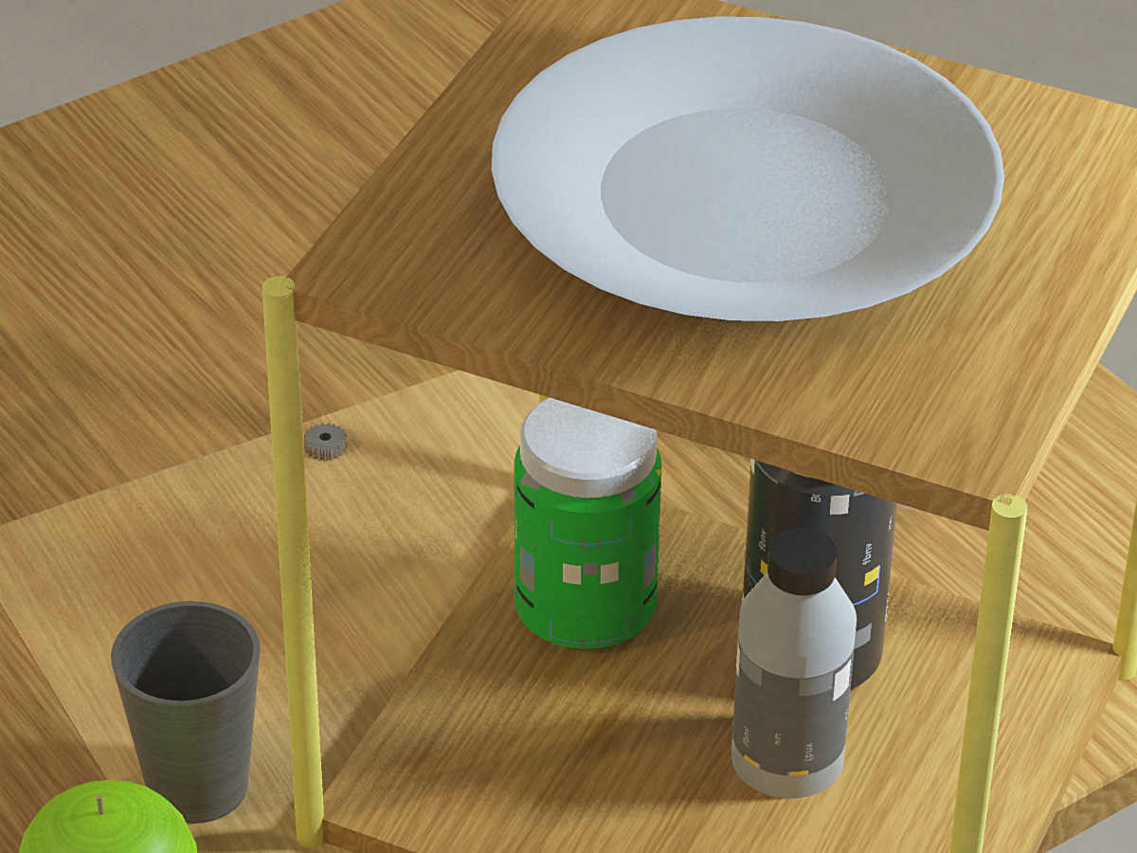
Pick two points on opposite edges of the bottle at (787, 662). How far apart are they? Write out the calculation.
Real size ≈ 5.1 cm
Opposite edges: (737, 659), (852, 666)
Apparent size = √((852 - 737)² + (666 - 659)²) = 115 px
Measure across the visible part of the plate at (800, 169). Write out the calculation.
Real size ≈ 20.7 cm
Opposite edges: (492, 163), (1003, 174)
Apparent size = √((1003 - 492)² + (174 - 163)²) = 511 px
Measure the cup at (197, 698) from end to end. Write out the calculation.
Real size ≈ 10.1 cm
Opposite edges: (171, 603), (229, 812)
Apparent size = √((229 - 171)² + (812 - 603)²) = 217 px
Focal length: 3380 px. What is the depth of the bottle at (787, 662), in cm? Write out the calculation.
Depth = focal length · real size / apparent size = 3380 · 5.1 / 115 = 149.9 cm
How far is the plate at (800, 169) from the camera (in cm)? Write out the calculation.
Depth = focal length · real size / apparent size = 3380 · 20.7 / 511 = 136.9 cm
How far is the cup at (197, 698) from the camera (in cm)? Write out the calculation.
Depth = focal length · real size / apparent size = 3380 · 10.1 / 217 = 157.3 cm
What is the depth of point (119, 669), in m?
1.509
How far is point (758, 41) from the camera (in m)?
1.444
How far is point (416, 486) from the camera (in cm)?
173.4
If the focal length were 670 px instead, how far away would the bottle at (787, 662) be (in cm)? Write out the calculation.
Depth = focal length · real size / apparent size = 670 · 5.1 / 115 = 29.7 cm
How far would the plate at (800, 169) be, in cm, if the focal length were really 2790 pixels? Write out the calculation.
Depth = focal length · real size / apparent size = 2790 · 20.7 / 511 = 113.0 cm
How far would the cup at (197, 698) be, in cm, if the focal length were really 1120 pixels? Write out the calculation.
Depth = focal length · real size / apparent size = 1120 · 10.1 / 217 = 52.1 cm
